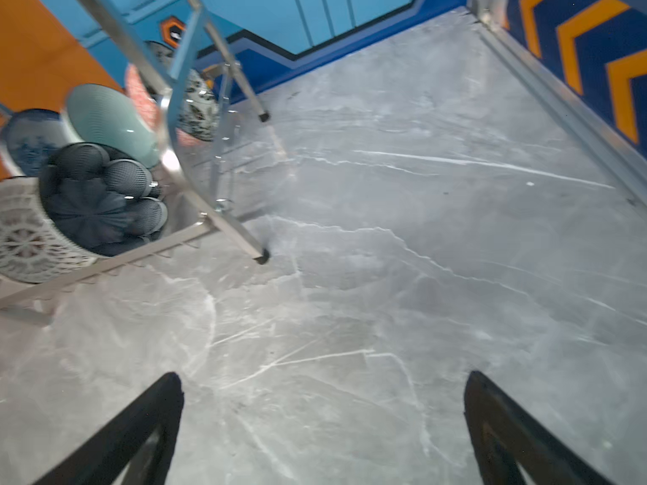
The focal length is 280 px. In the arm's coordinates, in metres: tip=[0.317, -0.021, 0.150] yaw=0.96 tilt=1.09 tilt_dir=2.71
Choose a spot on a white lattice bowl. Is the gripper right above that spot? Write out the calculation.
White lattice bowl: at (20, 248)
Spot straight below the gripper: (386, 412)
Offset right in the picture: about -0.330 m
Offset up in the picture: about 0.126 m
Picture right, in the arm's axes = (cos(yaw), sin(yaw)) = (cos(0.96), sin(0.96)) = (0.574, 0.819)
Picture up, in the arm's axes = (-sin(yaw), cos(yaw)) = (-0.819, 0.574)
Move = offset right * picture right + offset up * picture up = -0.330 * (0.574, 0.819) + 0.126 * (-0.819, 0.574) = (-0.293, -0.198) m
New position = tip + move = (0.317, -0.021) + (-0.293, -0.198) = (0.024, -0.219) m
Length of the move = sqrt((-0.293)^2 + (-0.198)^2) = 0.354 m
Lined up (within 0.02 m)? 0.354 >= 0.02, so no
